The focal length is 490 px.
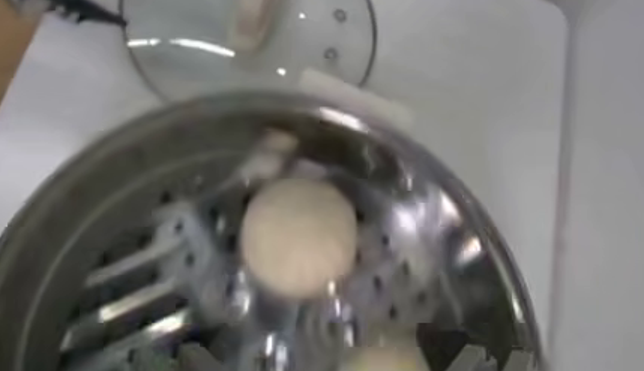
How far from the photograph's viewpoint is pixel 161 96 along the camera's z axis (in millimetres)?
498

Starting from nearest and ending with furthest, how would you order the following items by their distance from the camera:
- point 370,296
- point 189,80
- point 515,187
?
point 370,296
point 189,80
point 515,187

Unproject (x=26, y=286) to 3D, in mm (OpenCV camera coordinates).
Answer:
(-156, 53, 247)

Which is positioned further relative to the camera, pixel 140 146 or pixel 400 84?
pixel 400 84

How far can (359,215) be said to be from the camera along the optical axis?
346mm

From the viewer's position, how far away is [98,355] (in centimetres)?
27.5

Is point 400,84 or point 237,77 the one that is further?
point 400,84

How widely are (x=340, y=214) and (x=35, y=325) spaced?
18.6 cm

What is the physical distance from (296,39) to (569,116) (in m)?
0.344

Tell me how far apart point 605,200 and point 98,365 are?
0.493 metres

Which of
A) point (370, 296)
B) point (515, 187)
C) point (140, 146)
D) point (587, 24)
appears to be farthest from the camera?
point (587, 24)

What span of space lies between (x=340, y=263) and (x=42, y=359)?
0.180 m

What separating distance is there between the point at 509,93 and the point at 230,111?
43.3 cm

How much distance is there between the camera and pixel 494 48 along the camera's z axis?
62.5 centimetres

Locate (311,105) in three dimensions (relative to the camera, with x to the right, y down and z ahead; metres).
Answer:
(-0.007, -0.046, 0.289)

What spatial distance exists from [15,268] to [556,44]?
65.5 cm

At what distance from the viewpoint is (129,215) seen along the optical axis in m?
0.307

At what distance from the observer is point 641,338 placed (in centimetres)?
42.0

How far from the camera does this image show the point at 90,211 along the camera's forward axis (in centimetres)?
28.5

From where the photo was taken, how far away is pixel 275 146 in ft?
1.070

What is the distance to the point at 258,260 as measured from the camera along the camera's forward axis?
298 mm

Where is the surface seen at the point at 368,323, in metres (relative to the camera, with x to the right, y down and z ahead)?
(0.030, 0.091, 0.321)

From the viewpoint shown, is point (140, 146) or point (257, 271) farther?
point (257, 271)
